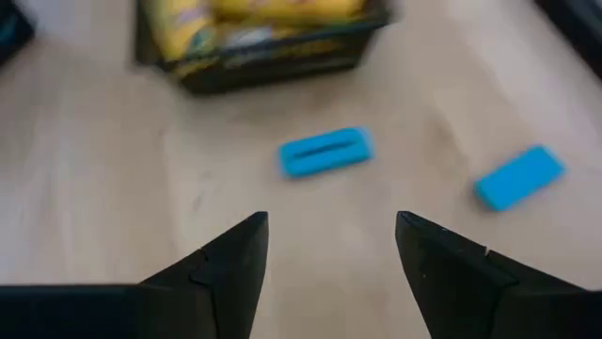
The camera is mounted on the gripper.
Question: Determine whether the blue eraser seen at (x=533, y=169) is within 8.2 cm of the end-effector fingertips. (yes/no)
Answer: no

